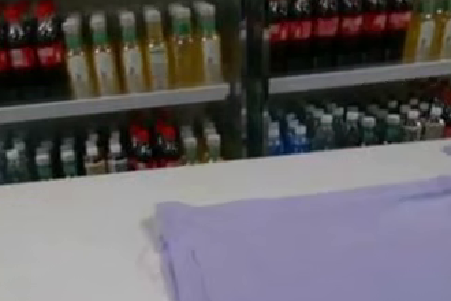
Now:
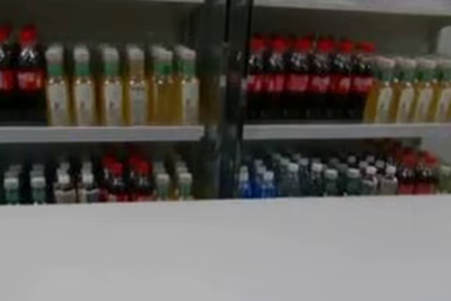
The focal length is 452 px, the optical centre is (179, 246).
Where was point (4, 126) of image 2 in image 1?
[30, 104]
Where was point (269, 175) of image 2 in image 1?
[302, 129]
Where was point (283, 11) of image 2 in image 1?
out of view
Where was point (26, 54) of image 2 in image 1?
[43, 28]
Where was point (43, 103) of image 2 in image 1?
[65, 76]
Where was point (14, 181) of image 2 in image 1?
[45, 157]
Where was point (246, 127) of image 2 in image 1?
[272, 81]
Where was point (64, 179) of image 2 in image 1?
[93, 151]
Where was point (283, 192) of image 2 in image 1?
[317, 145]
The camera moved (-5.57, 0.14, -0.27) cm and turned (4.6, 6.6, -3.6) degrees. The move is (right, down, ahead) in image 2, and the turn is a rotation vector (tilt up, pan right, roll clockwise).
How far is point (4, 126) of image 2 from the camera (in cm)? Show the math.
In image 1: (30, 104)
Lens distortion: small
With the camera's turn undone = (30, 104) rotated by (-4.6, -6.6, 3.6) degrees = (-18, 127)
Parallax in x = -18 - 4 = -22 px
Pixels from centre = -18 - 179 = -197 px
Depth = (focal length * move right - pixels from centre * move ahead) / parallax = (452 * (-5.57) - (-197) * (-0.27)) / (-22) = (-2517.64 - 53.19) / (-22) = -2570.83 / (-22) = 116.9 cm
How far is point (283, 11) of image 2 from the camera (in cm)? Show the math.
In image 1: out of view, so can't triangulate
Estimated depth: about 148.9 cm
